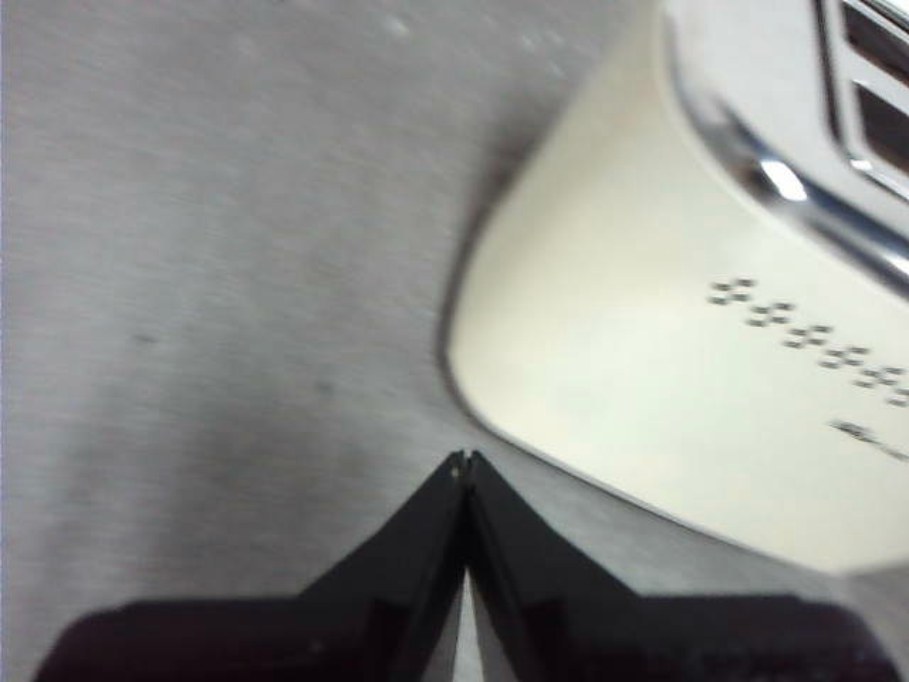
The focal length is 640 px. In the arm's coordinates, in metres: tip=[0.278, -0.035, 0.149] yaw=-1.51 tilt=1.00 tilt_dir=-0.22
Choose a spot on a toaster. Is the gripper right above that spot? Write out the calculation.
Toaster: pixel (668, 357)
Where the gripper would land: (318, 605)
Gap right in the image ≈ 0.079 m
Gap up in the image ≈ 0.059 m
Image right, in the arm's axes = (cos(yaw), sin(yaw)) = (cos(-1.51), sin(-1.51)) = (0.061, -0.998)
Image up, in the arm's axes = (-sin(yaw), cos(yaw)) = (0.998, 0.061)
Move = gap right * image right + gap up * image up = 0.079 * (0.061, -0.998) + 0.059 * (0.998, 0.061) = (0.064, -0.075) m
Goal = tip + move = (0.278, -0.035) + (0.064, -0.075) = (0.342, -0.110) m
Length of the move = sqrt(0.064^2 + (-0.075)^2) = 0.099 m
Lined up (within 0.02 m)? 0.099 >= 0.02, so no
